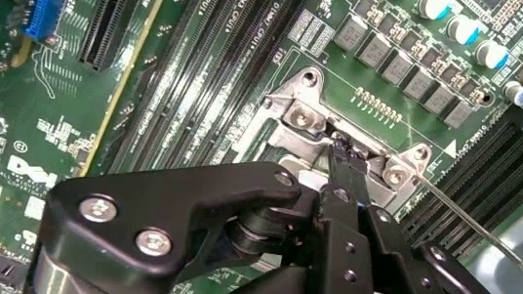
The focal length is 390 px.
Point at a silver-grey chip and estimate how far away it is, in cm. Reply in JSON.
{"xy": [347, 38], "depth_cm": 13.0}
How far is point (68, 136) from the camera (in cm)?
15.3
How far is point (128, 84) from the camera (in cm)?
14.1
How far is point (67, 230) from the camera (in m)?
0.064
